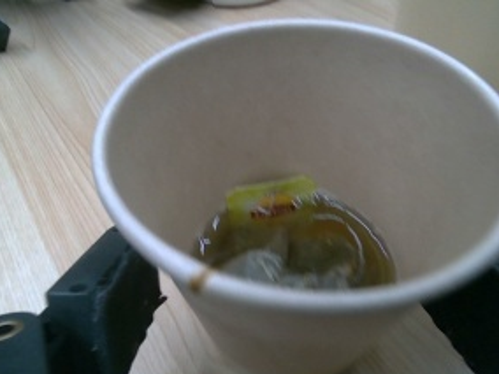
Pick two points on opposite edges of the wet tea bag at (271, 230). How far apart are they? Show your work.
Physical span ~ 4.5 cm
Endpoints: (207, 228), (377, 235)
Span in pixels = sqrt((377 - 207)**2 + (235 - 228)**2) = 170 px
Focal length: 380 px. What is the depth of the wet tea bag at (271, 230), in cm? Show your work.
Distance = focal length * physical span / span in pixels = 380 * 4.5 / 170 = 10.1 cm
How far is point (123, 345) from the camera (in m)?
0.071
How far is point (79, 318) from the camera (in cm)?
6.3
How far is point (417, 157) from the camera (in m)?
0.081
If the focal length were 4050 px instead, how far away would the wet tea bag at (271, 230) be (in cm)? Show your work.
Distance = focal length * physical span / span in pixels = 4050 * 4.5 / 170 = 107.2 cm
